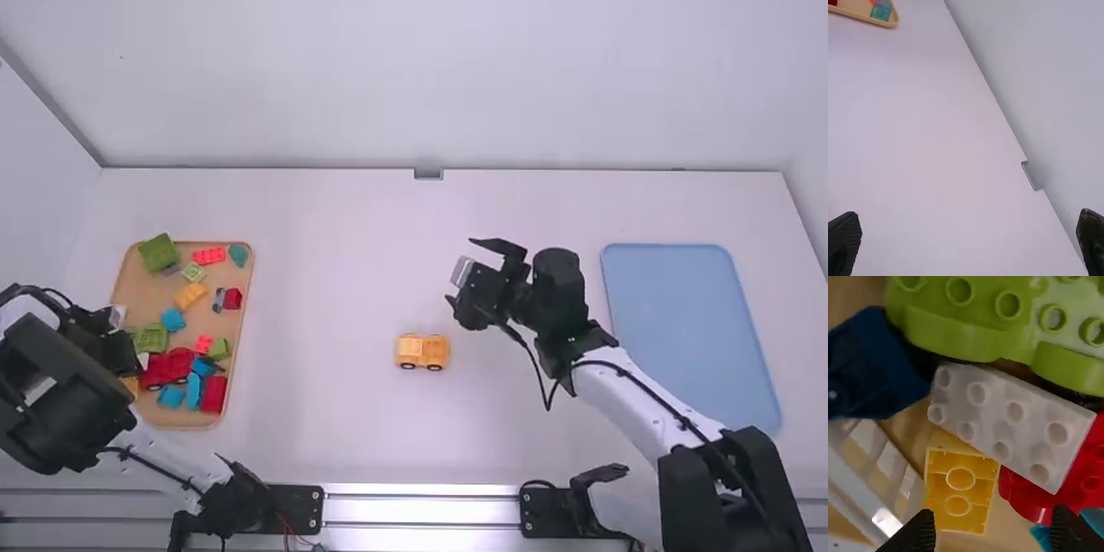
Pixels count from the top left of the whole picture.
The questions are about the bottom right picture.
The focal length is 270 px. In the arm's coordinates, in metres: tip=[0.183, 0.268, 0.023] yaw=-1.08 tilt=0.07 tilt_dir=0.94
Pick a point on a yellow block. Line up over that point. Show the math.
Yellow block: pixel (959, 491)
Going straight down, the gripper lands at: (994, 478)
Error right in the image ≈ -0.017 m
Error up in the image ≈ -0.008 m
Image right, in the arm's axes = (cos(yaw), sin(yaw)) = (cos(-1.08), sin(-1.08)) = (0.471, -0.882)
Image up, in the arm's axes = (-sin(yaw), cos(yaw)) = (0.882, 0.471)
Move = error right * image right + error up * image up = -0.017 * (0.471, -0.882) + (-0.008) * (0.882, 0.471) = (-0.015, 0.011) m
New position = tip + move = (0.183, 0.268) + (-0.015, 0.011) = (0.168, 0.279) m
Length of the move = sqrt((-0.015)^2 + 0.011^2) = 0.019 m
Lined up before moving (within 0.02 m)? 0.019 < 0.02, so yes
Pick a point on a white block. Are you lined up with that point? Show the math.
White block: pixel (1006, 419)
Going straight down, the gripper lands at: (994, 478)
Error right in the image ≈ 0.004 m
Error up in the image ≈ 0.032 m
Image right, in the arm's axes = (cos(yaw), sin(yaw)) = (cos(-1.08), sin(-1.08)) = (0.471, -0.882)
Image up, in the arm's axes = (-sin(yaw), cos(yaw)) = (0.882, 0.471)
Move = error right * image right + error up * image up = 0.004 * (0.471, -0.882) + 0.032 * (0.882, 0.471) = (0.030, 0.012) m
New position = tip + move = (0.183, 0.268) + (0.030, 0.012) = (0.213, 0.280) m
Length of the move = sqrt(0.030^2 + 0.012^2) = 0.032 m
Lined up (within 0.02 m)? 0.032 >= 0.02, so no
